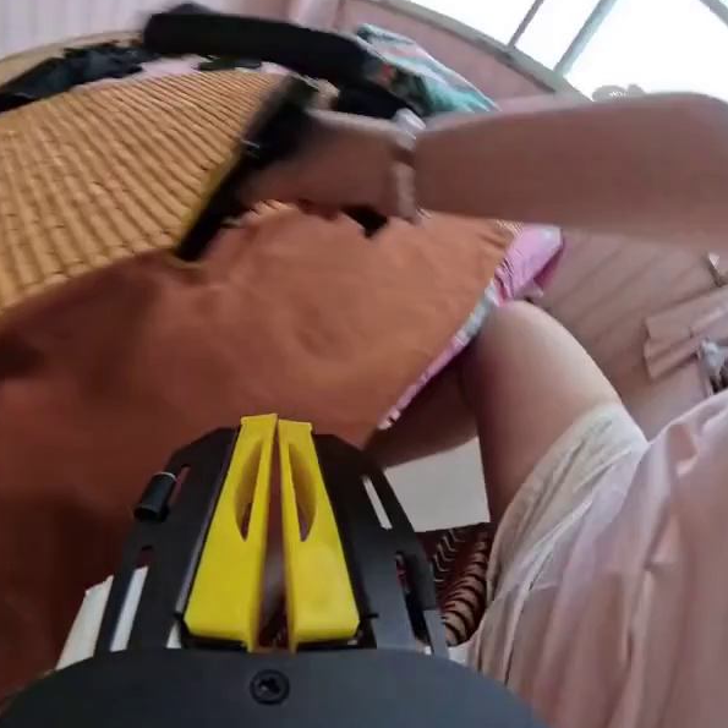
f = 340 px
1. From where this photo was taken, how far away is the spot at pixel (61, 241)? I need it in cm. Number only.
31.5
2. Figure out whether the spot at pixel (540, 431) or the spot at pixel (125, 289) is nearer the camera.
spot at pixel (125, 289)
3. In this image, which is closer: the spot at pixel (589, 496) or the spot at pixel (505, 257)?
spot at pixel (589, 496)
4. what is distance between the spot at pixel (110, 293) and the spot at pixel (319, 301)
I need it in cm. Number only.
23.4
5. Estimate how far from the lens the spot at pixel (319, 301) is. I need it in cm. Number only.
40.2
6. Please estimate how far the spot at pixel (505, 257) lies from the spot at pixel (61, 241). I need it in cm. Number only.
82.8
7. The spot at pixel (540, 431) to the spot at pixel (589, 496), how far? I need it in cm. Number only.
11.6
